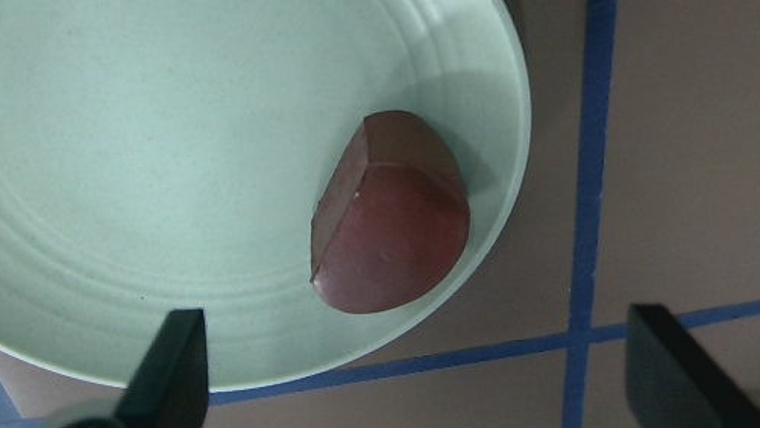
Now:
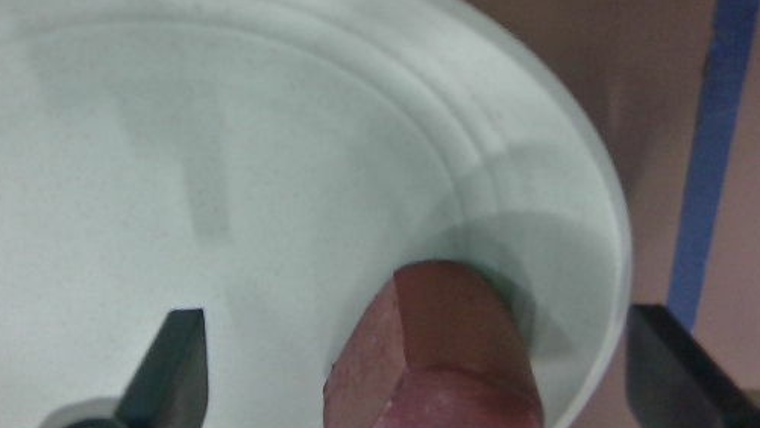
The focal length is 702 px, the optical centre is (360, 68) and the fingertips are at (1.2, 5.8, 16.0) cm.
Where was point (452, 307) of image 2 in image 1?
[405, 134]
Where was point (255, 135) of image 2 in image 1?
[265, 4]
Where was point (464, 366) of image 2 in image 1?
[412, 166]
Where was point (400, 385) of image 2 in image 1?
[364, 177]
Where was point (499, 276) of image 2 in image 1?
[444, 129]
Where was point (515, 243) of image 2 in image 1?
[454, 99]
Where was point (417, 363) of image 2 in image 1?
[377, 162]
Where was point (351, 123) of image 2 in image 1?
out of view
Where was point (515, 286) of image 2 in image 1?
[455, 136]
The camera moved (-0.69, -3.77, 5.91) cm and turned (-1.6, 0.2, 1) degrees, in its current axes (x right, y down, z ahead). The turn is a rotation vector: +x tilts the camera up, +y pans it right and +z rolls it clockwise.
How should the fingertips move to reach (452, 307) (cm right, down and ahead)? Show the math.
Match in image 1: (405, 134)
Lens distortion: small
Without the rotation = (405, 134) rotated by (1.6, -0.2, -1) degrees = (403, 113)
Disparity in y = 113 - 307 = -194 px
Pixels from centre = 113 - 68 = 45 px
Depth = (focal length * move down - pixels from centre * move ahead) / disparity = (702 * (-3.77) - 45 * 5.91) / (-194) = (-2646.54 - 265.95) / (-194) = -2912.49 / (-194) = 15.0 cm
Right of the camera = (x - centre x) * depth / focal length = (452 - 360) * 15.0 / 702 = 2.0 cm
Down from the camera = (y - centre y) * depth / focal length = (307 - 68) * 15.0 / 702 = 5.1 cm
Offset = (right, down, depth) - fingertips = (2.0, 5.1, 15.0) - (1.2, 5.8, 16.0) = (0.8, -0.7, -1.0) cm
Between the fingers? yes
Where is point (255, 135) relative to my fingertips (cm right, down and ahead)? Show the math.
Match in image 1: (265, 4)
Lens distortion: small
Without the rotation = (265, 4) rotated by (1.6, -0.2, -1) degrees = (261, -14)
Disparity in y = -14 - 135 = -149 px
Pixels from centre = -14 - 68 = -82 px
Depth = (focal length * move down - pixels from centre * move ahead) / disparity = (702 * (-3.77) - (-82) * 5.91) / (-149) = (-2646.54 - (-484.62)) / (-149) = -2161.92 / (-149) = 14.5 cm
Right of the camera = (x - centre x) * depth / focal length = (255 - 360) * 14.5 / 702 = -2.2 cm
Down from the camera = (y - centre y) * depth / focal length = (135 - 68) * 14.5 / 702 = 1.4 cm
Offset = (right, down, depth) - fingertips = (-2.2, 1.4, 14.5) - (1.2, 5.8, 16.0) = (-3.4, -4.4, -1.5) cm
Between the fingers? no
